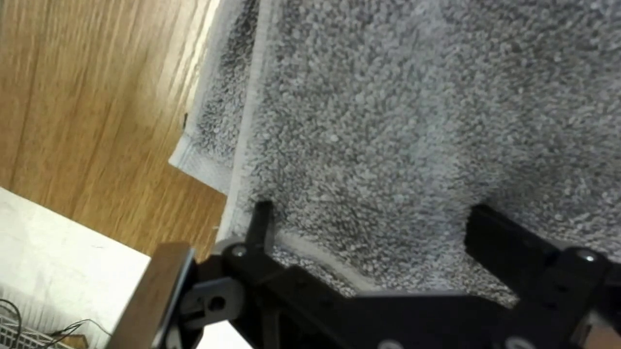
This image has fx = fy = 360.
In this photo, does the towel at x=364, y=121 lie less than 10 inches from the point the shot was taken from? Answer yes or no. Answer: Yes
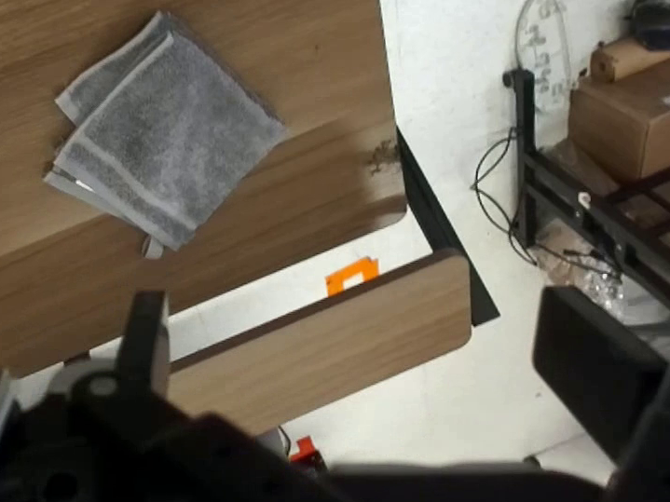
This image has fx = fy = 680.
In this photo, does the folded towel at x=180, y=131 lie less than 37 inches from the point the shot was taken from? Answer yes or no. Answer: Yes
